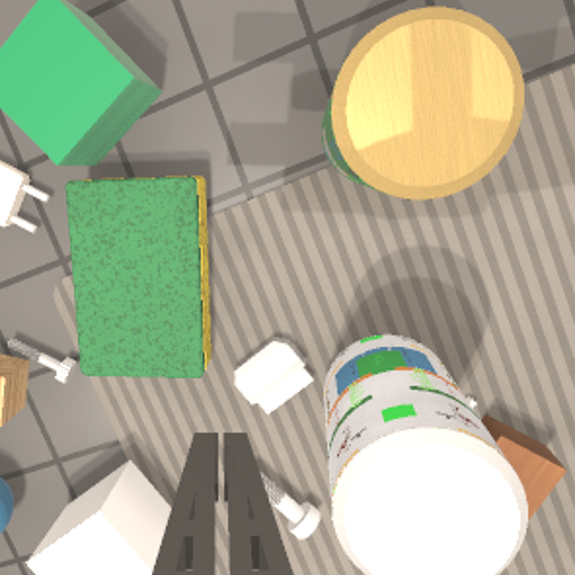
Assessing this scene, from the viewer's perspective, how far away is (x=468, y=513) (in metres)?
0.211

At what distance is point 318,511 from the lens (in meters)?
0.339

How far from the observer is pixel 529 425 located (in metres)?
0.333

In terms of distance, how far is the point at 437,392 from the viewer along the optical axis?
0.245 m

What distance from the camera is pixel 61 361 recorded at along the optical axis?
33.7 cm

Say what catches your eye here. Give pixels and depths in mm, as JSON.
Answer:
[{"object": "can", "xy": [416, 472], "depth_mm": 209}, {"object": "bolt", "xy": [297, 511], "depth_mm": 334}, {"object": "plug", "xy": [271, 375], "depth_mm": 322}, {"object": "sponge", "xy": [141, 275], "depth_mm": 292}, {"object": "cube", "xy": [67, 82], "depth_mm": 254}]

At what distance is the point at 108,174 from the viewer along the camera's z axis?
1.032 feet
